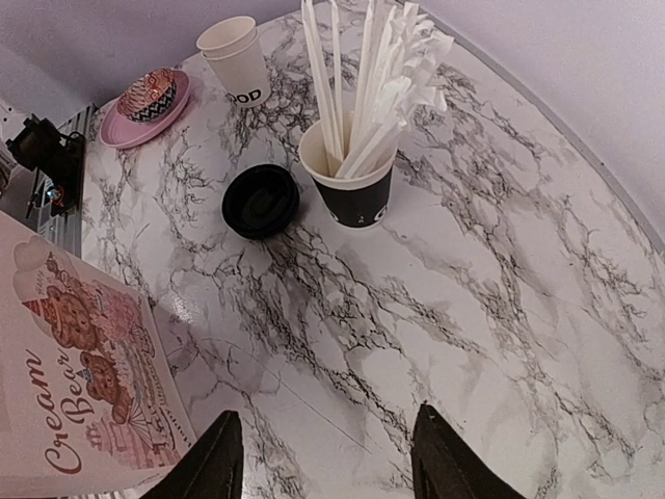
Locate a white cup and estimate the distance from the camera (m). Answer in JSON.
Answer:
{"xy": [239, 62], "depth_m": 0.445}

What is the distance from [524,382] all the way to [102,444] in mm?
360

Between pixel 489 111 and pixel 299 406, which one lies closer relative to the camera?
pixel 299 406

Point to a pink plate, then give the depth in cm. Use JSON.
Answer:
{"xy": [147, 131], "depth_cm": 53.7}

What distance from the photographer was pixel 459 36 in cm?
54.4

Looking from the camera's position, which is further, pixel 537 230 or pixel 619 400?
pixel 537 230

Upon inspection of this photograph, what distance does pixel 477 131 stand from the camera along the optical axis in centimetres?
42.9

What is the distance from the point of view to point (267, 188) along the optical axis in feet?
1.375

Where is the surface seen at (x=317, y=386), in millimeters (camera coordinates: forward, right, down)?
(327, -6, 133)

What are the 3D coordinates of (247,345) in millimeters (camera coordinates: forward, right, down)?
(357, -79, 102)

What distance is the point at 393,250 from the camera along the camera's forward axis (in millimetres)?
376

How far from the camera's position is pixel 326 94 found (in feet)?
0.974

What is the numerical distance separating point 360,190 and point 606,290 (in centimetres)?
29.4

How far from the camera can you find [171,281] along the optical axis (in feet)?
1.342

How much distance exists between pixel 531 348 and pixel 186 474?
338mm

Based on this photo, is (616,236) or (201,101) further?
(201,101)

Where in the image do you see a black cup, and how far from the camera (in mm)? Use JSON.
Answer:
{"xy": [353, 192], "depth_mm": 311}

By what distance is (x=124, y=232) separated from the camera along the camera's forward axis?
0.462m

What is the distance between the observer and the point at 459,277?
0.349m

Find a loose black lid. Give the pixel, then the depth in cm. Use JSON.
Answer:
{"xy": [260, 201], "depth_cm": 41.8}

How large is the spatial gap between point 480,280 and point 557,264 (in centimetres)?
9.4
